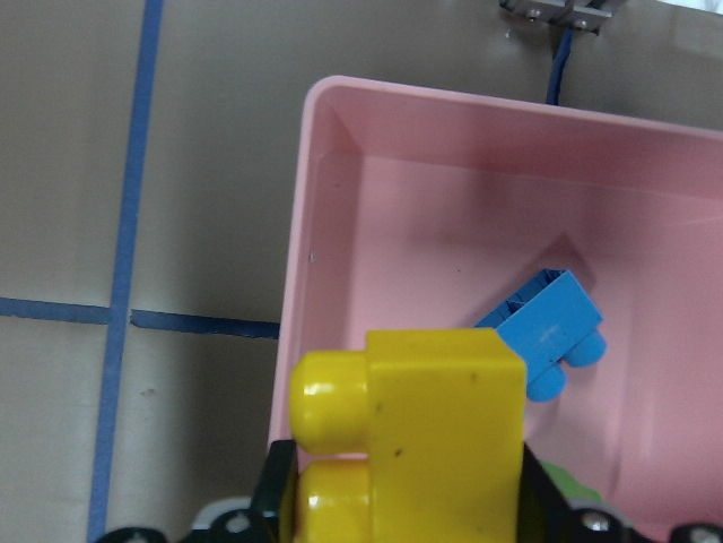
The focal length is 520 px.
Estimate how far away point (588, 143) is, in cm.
25.9
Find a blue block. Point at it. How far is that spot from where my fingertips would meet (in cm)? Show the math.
Where the fingertips would meet: pixel (405, 461), depth ≈ 16.0 cm
Blue block: pixel (548, 319), depth ≈ 29.9 cm
Ahead = object depth − fingertip depth = 29.9 − 16.0 = 13.9 cm
Right of the fingertips ≈ 9.2 cm
Down from the fingertips ≈ -3.1 cm
Total distance = √(ahead² + right² + down²) = √(13.9² + 9.2² + (-3.1)²) = 17.0 cm
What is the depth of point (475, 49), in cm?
32.6
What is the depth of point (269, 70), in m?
0.31
